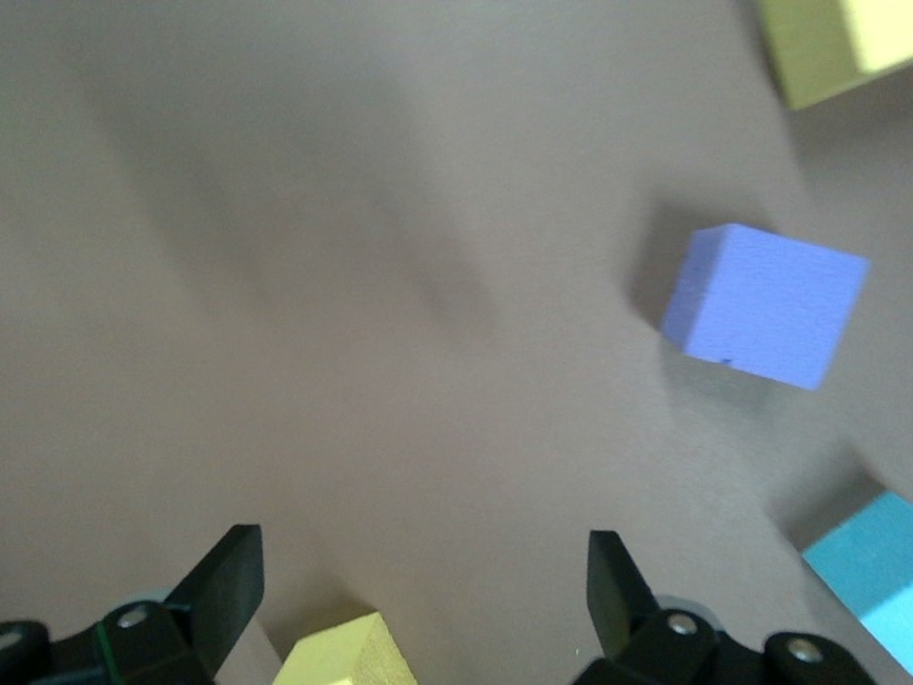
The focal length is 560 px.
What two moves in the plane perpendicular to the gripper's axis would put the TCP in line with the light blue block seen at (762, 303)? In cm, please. 13.9 centimetres to the right, 7.5 centimetres up
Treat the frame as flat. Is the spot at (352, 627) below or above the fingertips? Below
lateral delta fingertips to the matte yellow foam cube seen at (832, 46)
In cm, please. 16.4 centimetres to the right
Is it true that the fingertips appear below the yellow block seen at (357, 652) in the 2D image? No
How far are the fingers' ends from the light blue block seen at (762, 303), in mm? Around 176 millimetres
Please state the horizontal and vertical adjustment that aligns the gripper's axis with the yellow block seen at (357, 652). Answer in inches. 1.9 inches to the left, 4.8 inches down
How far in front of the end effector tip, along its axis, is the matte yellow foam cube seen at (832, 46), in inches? Around 3.1 inches
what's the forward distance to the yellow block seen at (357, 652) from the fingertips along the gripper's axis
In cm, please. Around 13.6 centimetres
